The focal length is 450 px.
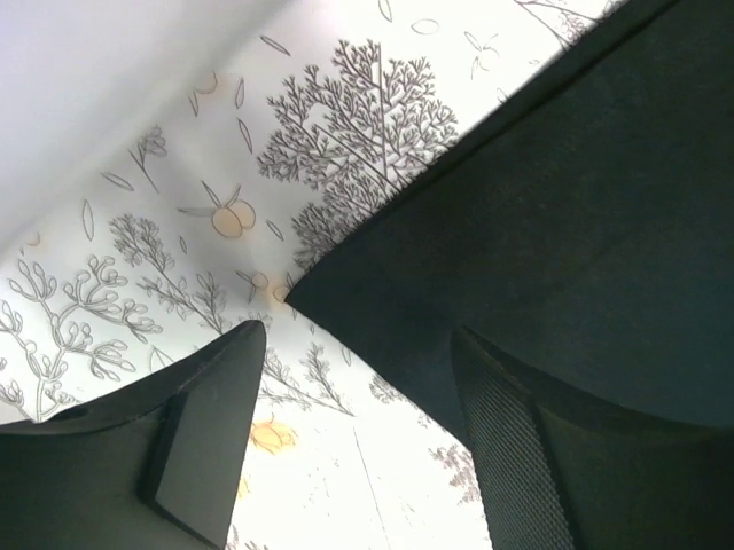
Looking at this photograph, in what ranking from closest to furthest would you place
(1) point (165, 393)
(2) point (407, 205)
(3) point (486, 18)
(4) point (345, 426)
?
(1) point (165, 393)
(3) point (486, 18)
(2) point (407, 205)
(4) point (345, 426)

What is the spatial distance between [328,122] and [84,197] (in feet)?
0.275

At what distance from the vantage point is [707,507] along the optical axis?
44mm

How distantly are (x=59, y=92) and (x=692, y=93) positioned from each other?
7.21 inches

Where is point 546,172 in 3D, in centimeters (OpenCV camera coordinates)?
(5.7, -3.2, 13.6)

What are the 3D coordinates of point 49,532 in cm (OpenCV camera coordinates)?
(-3.7, 3.1, 5.4)

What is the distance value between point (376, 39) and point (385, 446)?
14.9 cm

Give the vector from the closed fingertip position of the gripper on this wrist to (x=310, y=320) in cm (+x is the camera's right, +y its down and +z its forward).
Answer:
(-1.6, -0.3, 1.2)

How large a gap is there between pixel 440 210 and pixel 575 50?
57 mm

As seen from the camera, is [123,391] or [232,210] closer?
[123,391]

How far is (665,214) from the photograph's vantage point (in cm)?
14.0

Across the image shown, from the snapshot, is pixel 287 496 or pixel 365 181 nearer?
pixel 365 181

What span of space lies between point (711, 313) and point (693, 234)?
0.105 feet

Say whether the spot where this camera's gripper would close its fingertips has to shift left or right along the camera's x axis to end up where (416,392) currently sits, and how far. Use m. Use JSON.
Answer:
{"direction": "right", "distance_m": 0.024}

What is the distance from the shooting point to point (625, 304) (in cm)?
15.3

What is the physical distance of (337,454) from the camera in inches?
7.39

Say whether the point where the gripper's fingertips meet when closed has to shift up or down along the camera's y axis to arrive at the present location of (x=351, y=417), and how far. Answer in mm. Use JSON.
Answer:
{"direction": "down", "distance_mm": 37}

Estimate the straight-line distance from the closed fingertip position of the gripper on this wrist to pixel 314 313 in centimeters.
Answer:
1.8

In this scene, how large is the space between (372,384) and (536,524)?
0.097 metres

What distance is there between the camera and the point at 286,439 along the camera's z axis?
185 millimetres

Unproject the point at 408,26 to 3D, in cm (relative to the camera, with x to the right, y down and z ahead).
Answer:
(1.4, -6.9, 12.2)

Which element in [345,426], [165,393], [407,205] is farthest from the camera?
[345,426]

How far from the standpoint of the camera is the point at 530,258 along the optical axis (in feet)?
0.485

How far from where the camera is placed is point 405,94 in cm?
12.9

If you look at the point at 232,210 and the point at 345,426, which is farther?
the point at 345,426

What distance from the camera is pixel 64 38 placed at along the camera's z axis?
12.6cm

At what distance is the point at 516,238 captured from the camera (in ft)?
0.477
